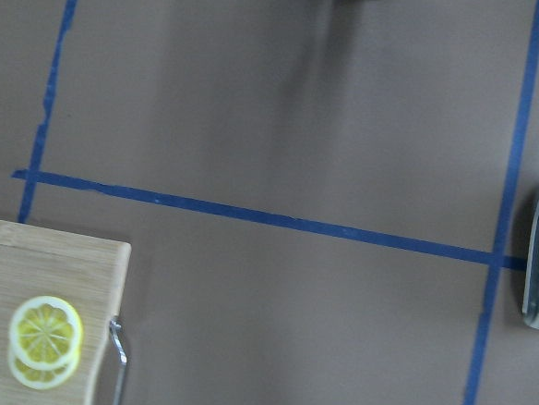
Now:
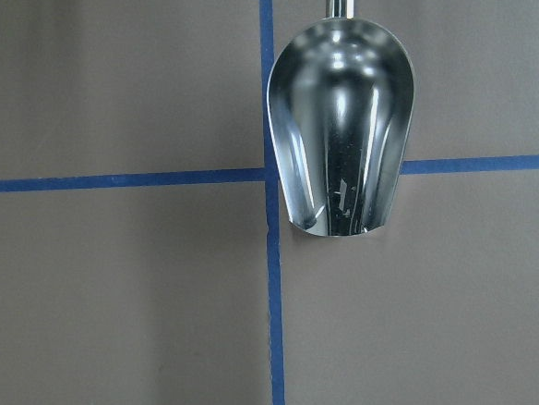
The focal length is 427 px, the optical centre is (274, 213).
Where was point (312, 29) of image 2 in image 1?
out of view
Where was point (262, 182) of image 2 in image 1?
[485, 265]
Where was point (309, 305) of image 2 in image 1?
[505, 387]
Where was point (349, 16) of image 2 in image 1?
out of view
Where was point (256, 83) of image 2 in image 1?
[497, 175]
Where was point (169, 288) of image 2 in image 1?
[375, 344]
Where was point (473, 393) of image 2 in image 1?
out of view
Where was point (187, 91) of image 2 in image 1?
[432, 166]
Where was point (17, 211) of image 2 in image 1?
[243, 238]
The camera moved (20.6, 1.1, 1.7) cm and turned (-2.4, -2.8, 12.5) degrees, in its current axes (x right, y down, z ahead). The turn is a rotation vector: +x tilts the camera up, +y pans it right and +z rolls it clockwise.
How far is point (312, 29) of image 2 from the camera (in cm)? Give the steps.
In image 1: out of view, so can't triangulate
Depth by eye ≈ 27.7 cm
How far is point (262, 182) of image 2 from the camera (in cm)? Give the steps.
In image 1: (485, 265)
Lens distortion: small
Corrected for the turn = (485, 265) rotated by (2.4, 2.8, -12.5) degrees = (516, 198)
Parallax in x = 516 - 262 = 254 px
Pixels from centre = 516 - 274 = 242 px
Depth = (focal length * move right - pixels from centre * move ahead) / parallax = (427 * 20.6 - 242 * 1.7) / 254 = (8796.2 - 411.4) / 254 = 8384.8 / 254 = 33.0 cm
